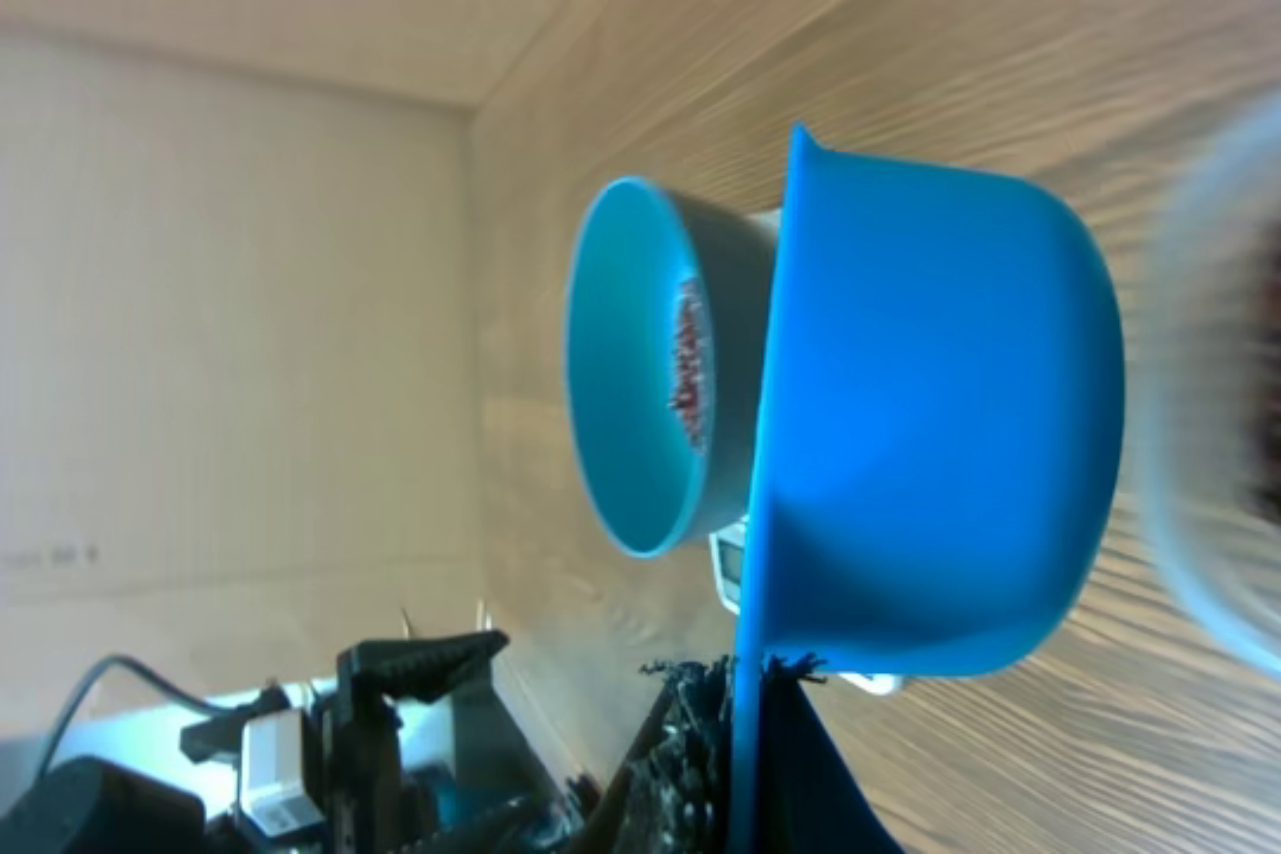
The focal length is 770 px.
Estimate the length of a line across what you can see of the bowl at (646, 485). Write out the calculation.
Real span ~ 15.9 cm
Opposite edges: (641, 556), (679, 193)
Apparent span = sqrt((679 - 641)**2 + (556 - 193)**2) = 365 px
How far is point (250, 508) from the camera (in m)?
0.964
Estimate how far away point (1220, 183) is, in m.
0.220
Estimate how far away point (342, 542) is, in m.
1.029
